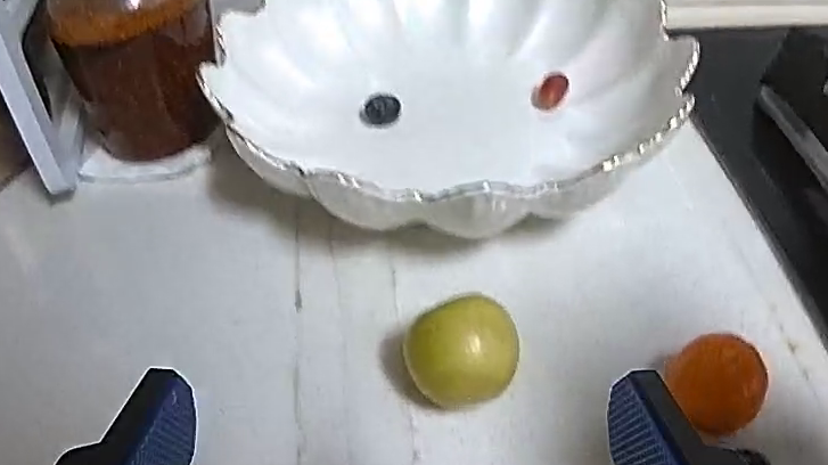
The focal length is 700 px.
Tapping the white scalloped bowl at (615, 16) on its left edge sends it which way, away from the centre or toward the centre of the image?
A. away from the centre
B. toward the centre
A
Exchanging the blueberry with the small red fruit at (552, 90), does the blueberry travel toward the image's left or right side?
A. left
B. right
B
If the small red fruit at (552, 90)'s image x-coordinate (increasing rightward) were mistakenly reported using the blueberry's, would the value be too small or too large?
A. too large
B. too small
B
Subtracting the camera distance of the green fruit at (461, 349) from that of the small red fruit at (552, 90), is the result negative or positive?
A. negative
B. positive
B
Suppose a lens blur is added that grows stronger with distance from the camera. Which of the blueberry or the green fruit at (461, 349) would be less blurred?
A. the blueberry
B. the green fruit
B
